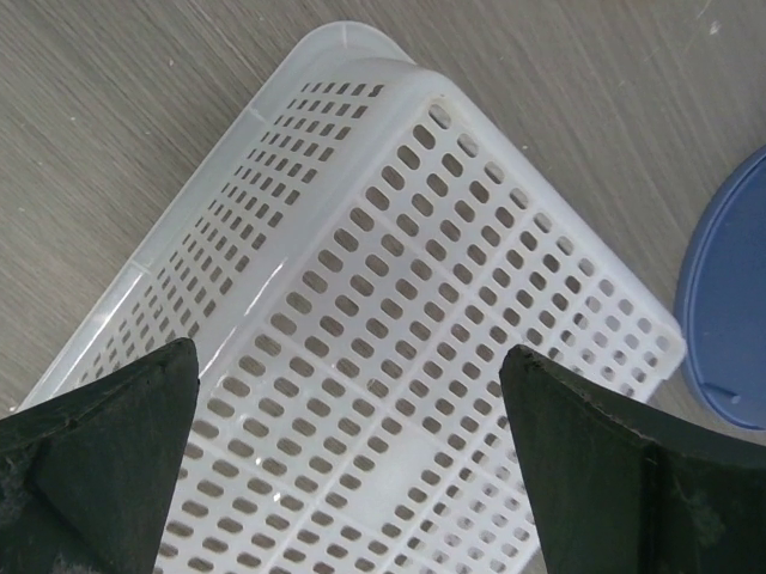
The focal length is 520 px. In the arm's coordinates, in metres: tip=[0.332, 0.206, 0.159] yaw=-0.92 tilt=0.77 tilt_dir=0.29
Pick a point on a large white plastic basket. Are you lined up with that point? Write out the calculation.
Large white plastic basket: at (366, 250)
Spot straight below the gripper: (311, 324)
Gap right in the image ≈ 0.021 m
Gap up in the image ≈ 0.026 m
Image right, in the arm's axes = (cos(yaw), sin(yaw)) = (cos(-0.92), sin(-0.92)) = (0.606, -0.796)
Image up, in the arm's axes = (-sin(yaw), cos(yaw)) = (0.796, 0.606)
Move = gap right * image right + gap up * image up = 0.021 * (0.606, -0.796) + 0.026 * (0.796, 0.606) = (0.033, -0.001) m
Target = tip + move = (0.332, 0.206) + (0.033, -0.001) = (0.365, 0.205) m
Length of the move = sqrt(0.033^2 + (-0.001)^2) = 0.033 m
Lined up (within 0.02 m)? 0.033 >= 0.02, so no
